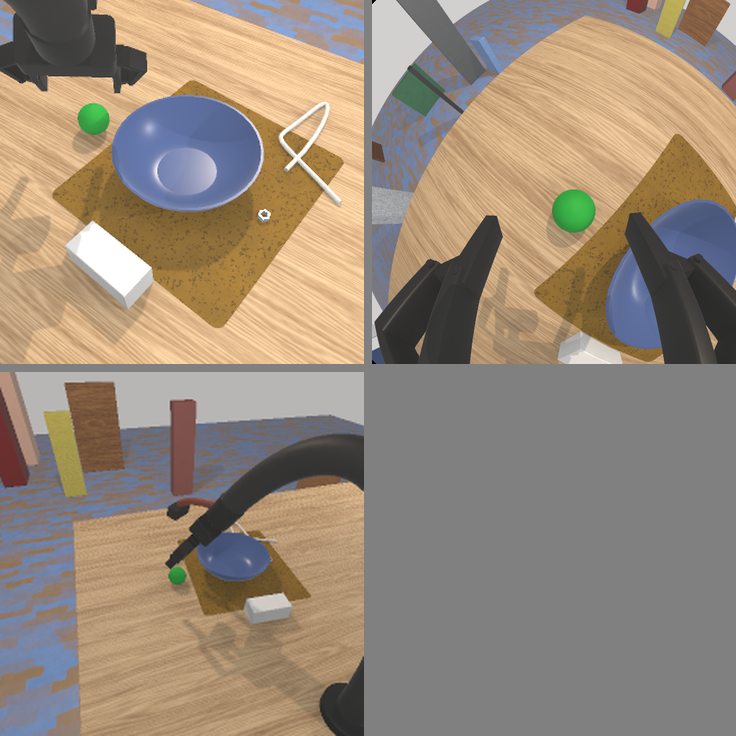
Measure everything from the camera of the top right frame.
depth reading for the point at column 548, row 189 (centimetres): 18.7
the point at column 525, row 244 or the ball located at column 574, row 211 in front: ball located at column 574, row 211
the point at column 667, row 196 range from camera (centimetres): 16.2
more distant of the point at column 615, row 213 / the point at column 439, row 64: point at column 439, row 64
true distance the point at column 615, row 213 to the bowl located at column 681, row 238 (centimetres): 9.5
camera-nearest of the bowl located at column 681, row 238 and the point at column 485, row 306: bowl located at column 681, row 238
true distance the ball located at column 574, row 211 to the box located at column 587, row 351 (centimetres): 18.1
